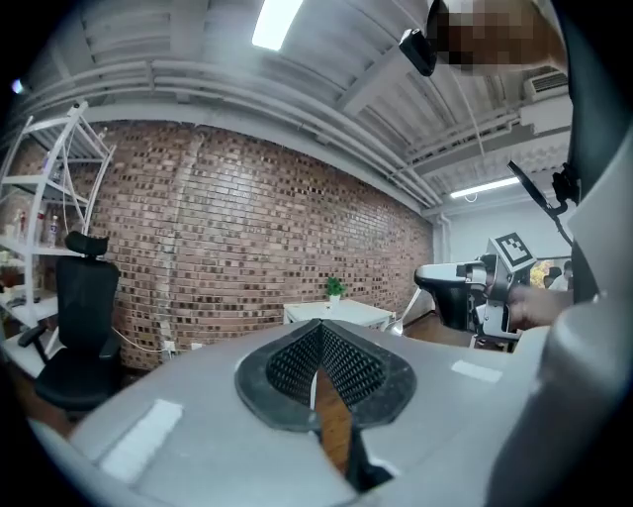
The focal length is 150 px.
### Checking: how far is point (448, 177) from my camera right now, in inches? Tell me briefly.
The camera is separated from point (448, 177) by 90 in.

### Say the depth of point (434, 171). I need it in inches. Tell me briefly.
The camera sees point (434, 171) at a depth of 72 in.

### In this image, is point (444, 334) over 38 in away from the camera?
yes

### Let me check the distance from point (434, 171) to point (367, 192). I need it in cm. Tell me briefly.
Point (434, 171) and point (367, 192) are 119 cm apart.

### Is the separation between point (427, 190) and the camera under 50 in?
no

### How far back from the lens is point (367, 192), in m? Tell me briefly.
Point (367, 192) has a depth from the camera of 2.02 m.

